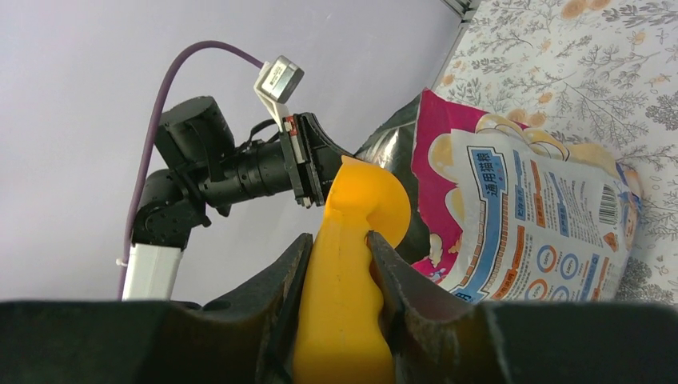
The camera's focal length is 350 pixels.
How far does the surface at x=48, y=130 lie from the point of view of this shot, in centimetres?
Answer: 61.4 centimetres.
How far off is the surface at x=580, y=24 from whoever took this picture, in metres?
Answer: 0.559 metres.
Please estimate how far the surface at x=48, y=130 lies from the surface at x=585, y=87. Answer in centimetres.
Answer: 90.4 centimetres.
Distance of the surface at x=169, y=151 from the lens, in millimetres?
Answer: 349 millimetres.
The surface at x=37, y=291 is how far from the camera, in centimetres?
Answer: 70.5 centimetres.
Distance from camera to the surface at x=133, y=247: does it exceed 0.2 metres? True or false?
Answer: True.
